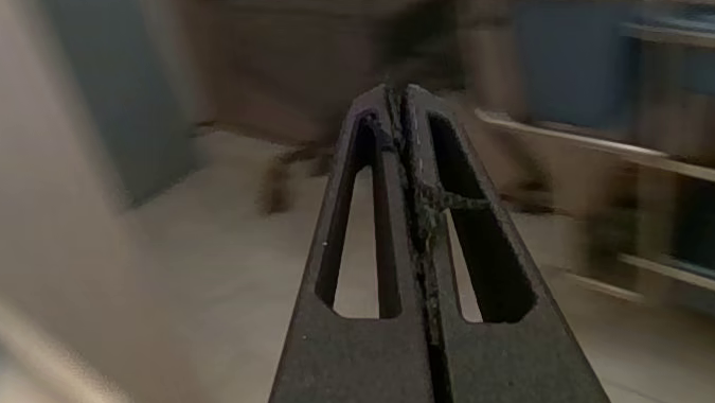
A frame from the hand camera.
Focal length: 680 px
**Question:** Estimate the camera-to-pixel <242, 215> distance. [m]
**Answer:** 2.16 m.

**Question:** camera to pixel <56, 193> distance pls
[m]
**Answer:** 1.18 m.

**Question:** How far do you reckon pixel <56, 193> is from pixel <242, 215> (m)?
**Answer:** 0.99 m.

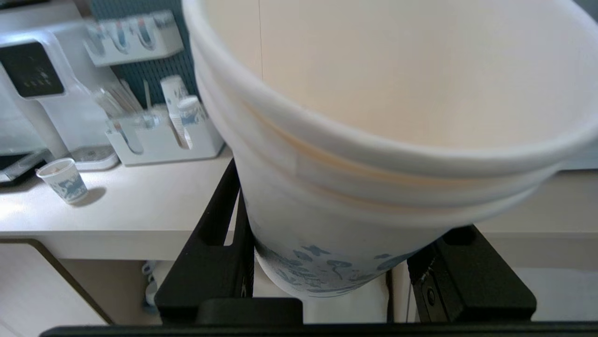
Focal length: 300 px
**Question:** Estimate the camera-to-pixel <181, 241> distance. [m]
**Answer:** 0.61 m.

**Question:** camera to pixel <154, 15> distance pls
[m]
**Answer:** 0.70 m.

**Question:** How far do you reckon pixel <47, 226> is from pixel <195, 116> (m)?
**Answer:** 0.40 m.

